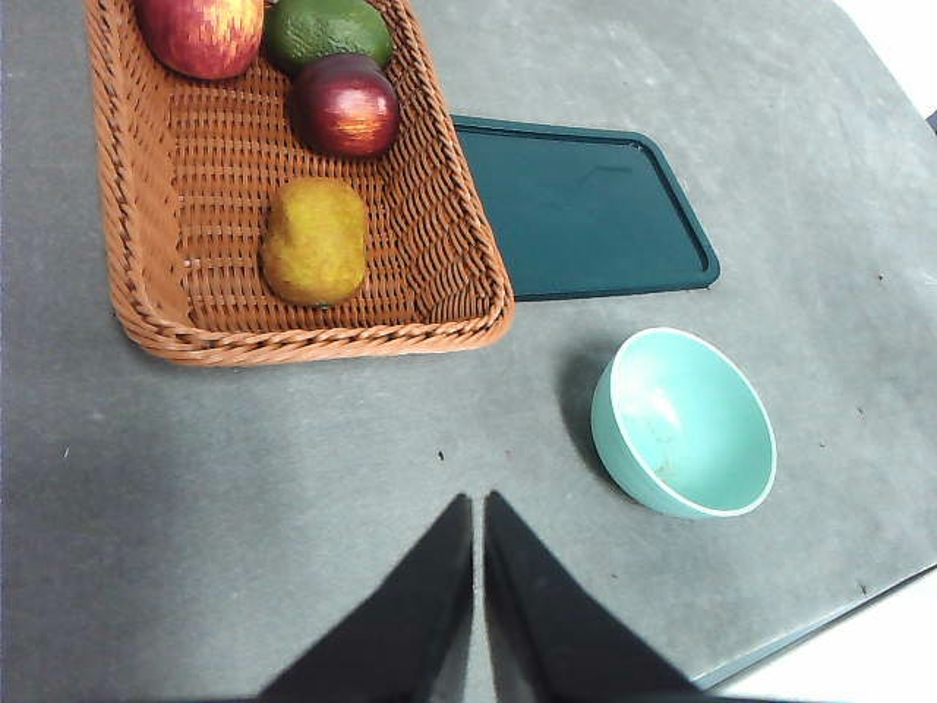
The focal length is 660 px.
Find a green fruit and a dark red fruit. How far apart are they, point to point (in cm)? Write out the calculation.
Green fruit: at (330, 27), depth ≈ 41.5 cm
Dark red fruit: at (347, 107), depth ≈ 39.0 cm
Offset across the image ≈ 6.1 cm
Depth offset = 41.5 - 39.0 = 2.5 cm
Total distance = sqrt(offset across the image^2 + depth offset^2) = sqrt(6.1^2 + 2.5^2) = 6.6 cm
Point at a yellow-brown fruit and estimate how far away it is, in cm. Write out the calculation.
Position in the image: (315, 242)
Opposite edges: (314, 177), (314, 306)
Size in the image = 306 - 177 = 129 px
Physical size ≈ 6.9 cm
Depth = focal length * physical size / size in the image = 660 * 6.9 / 129 = 35.3 cm
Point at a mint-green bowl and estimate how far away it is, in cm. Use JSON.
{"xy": [684, 422], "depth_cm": 45.8}
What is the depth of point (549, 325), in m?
0.46
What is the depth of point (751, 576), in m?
0.43
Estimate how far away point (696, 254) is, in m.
0.57
